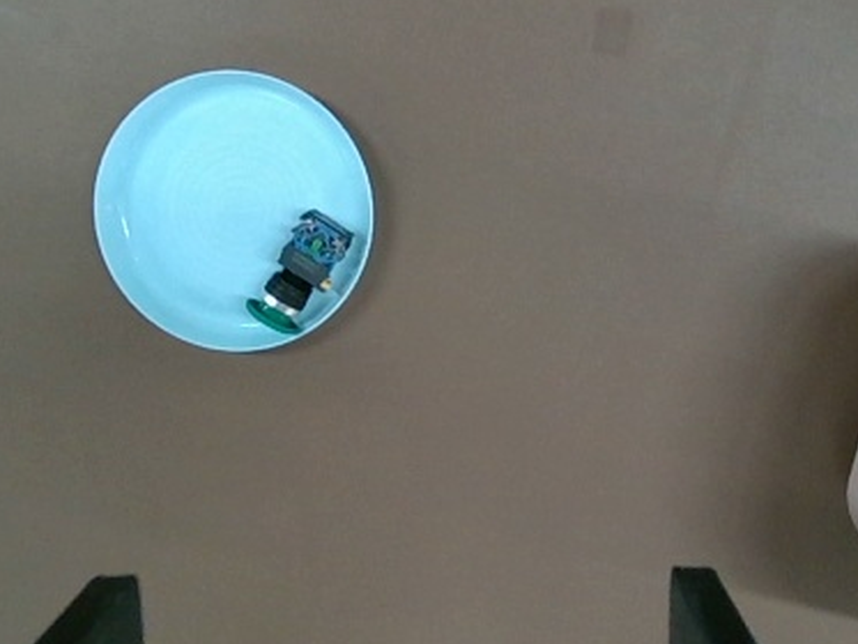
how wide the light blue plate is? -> ~18.4 cm
